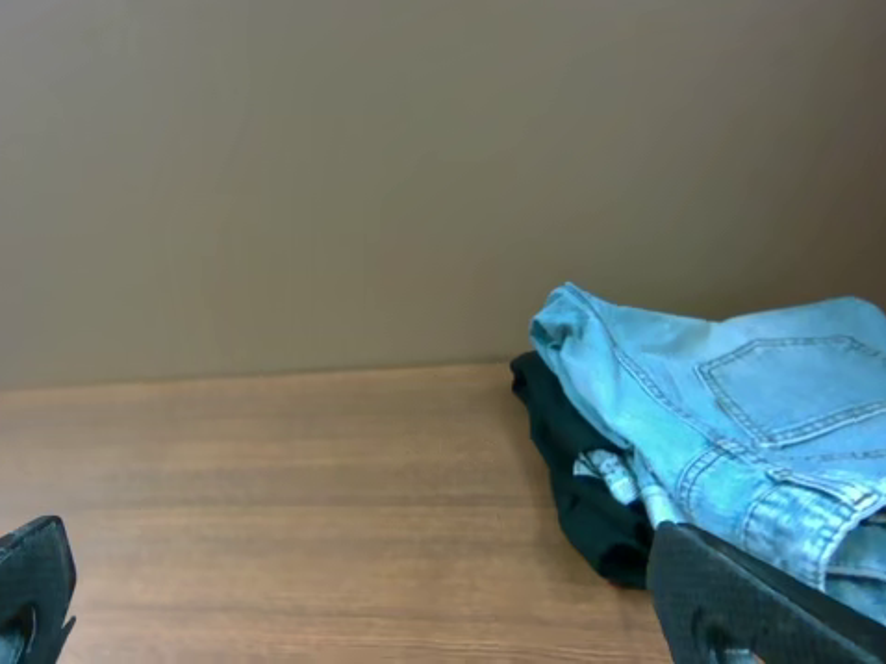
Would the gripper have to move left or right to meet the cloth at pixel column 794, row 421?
Right
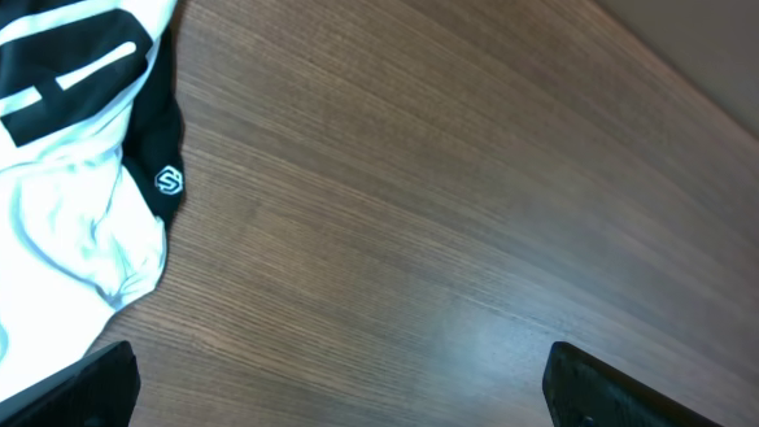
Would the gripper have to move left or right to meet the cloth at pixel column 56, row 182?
Left
